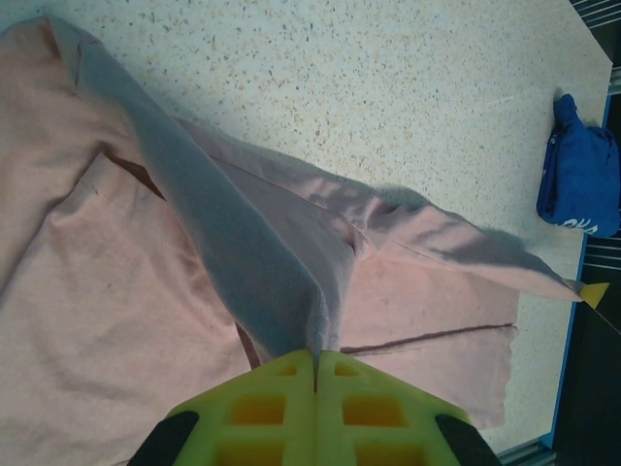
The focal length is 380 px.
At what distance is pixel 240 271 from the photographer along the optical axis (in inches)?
5.73

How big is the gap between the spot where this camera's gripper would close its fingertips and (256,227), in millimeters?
67

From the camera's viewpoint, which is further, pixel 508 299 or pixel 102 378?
pixel 508 299

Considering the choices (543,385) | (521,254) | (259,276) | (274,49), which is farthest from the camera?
(543,385)

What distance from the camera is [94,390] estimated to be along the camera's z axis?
0.752ft

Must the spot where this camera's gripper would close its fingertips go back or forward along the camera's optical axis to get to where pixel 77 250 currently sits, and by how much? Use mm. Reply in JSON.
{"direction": "forward", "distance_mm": 124}

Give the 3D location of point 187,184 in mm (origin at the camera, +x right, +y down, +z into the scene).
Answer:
(-55, -21, 168)

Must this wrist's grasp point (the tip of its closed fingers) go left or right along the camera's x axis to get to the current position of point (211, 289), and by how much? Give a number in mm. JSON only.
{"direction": "left", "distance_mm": 71}

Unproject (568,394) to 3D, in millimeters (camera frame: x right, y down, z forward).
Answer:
(493, 310, 714)

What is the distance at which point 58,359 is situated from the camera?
21.6 cm

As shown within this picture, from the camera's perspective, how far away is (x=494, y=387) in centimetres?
53.6

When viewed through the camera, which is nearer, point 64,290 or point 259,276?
point 259,276

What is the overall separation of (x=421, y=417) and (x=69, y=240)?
220 mm

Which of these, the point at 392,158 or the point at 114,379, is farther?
the point at 392,158

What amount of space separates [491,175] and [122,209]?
0.434 m

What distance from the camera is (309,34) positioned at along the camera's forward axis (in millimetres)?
299

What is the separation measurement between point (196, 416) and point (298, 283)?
6.8 cm

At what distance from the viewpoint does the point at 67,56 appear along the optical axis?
0.642ft

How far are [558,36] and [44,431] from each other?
0.750 meters

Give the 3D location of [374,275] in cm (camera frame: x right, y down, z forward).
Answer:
(6.1, 4.1, 36.6)

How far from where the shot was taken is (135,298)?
9.40 inches

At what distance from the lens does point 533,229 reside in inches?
22.42

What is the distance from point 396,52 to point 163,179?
0.916 feet

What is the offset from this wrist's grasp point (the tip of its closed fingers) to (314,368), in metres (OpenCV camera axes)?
(0.000, -0.006, -0.013)

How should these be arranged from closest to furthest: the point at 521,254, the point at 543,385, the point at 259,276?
1. the point at 259,276
2. the point at 521,254
3. the point at 543,385

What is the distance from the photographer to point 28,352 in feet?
0.681

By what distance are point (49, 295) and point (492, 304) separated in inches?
19.81
